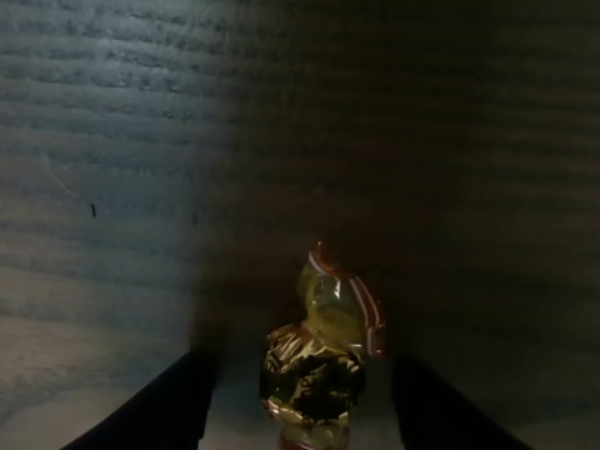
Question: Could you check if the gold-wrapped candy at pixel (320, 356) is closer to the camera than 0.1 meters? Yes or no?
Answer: Yes.

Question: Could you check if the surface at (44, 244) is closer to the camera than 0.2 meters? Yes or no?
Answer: Yes.

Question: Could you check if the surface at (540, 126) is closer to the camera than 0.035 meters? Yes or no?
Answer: No.

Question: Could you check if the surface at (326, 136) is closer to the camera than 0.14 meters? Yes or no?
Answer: Yes.

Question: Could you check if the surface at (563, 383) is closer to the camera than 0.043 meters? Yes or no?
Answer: No.

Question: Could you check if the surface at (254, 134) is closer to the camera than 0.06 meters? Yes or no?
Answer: No.

